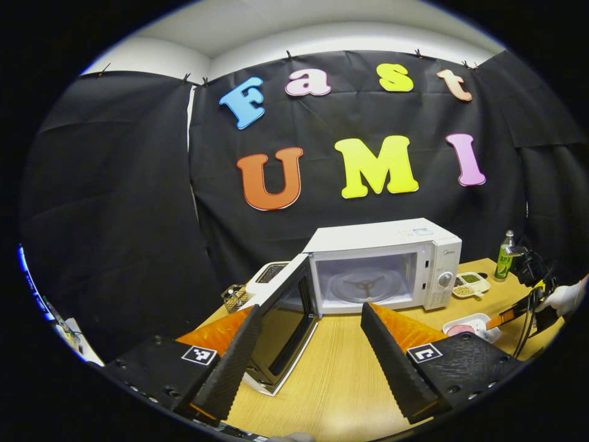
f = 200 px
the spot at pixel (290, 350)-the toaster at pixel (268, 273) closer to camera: the spot at pixel (290, 350)
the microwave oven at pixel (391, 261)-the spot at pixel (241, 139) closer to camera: the microwave oven at pixel (391, 261)
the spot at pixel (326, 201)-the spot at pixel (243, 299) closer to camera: the spot at pixel (243, 299)
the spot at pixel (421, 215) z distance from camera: 26.6 inches
